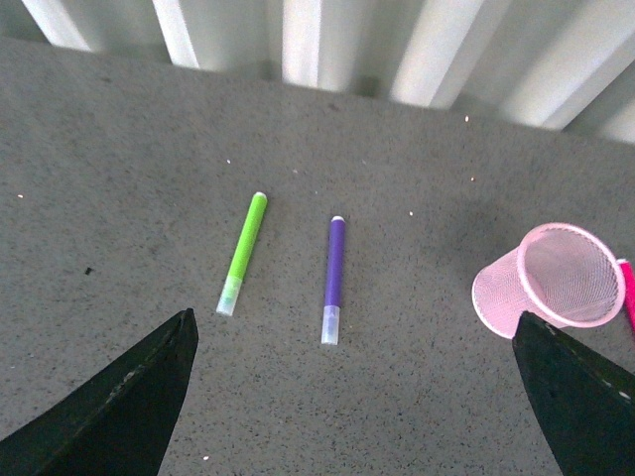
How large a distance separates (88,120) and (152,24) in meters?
0.147

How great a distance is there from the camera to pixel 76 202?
405 mm

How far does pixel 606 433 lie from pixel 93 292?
1.302 ft

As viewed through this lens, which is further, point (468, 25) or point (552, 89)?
point (552, 89)

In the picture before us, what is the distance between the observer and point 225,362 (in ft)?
1.166

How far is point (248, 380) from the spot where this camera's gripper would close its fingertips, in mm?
278

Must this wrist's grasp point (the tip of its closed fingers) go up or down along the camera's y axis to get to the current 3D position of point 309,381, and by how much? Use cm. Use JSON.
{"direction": "down", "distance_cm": 10.2}

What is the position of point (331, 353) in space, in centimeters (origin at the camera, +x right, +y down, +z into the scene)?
(1.4, 10.2, 36.8)

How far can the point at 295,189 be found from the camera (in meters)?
0.435

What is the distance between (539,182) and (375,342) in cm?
28.7

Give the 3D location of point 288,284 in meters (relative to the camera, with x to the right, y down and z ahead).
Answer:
(-0.029, 0.040, 0.391)

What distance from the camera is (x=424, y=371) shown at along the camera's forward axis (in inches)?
14.55

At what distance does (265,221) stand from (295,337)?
125 mm

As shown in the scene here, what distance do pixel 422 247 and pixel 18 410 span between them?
0.395 metres

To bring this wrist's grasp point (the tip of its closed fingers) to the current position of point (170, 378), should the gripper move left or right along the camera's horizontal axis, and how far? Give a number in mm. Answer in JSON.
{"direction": "left", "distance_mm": 40}

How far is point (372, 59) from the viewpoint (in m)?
0.485

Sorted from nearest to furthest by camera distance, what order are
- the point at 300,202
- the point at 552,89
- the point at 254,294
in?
1. the point at 254,294
2. the point at 300,202
3. the point at 552,89

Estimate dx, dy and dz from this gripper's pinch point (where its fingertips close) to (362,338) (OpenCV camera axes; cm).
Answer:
(3.4, 6.9, 27.5)

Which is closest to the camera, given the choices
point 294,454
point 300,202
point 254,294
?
point 294,454

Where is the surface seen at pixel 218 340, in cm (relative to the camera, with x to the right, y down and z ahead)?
(-9.0, 8.9, 36.2)

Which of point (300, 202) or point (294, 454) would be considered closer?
point (294, 454)

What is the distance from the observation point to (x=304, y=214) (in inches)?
16.69

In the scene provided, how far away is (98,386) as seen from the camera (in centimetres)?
7.0

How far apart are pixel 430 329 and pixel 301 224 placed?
16.8 cm

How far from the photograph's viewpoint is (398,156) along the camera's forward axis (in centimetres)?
46.8

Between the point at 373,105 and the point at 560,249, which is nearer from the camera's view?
the point at 560,249

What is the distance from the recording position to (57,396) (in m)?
0.331
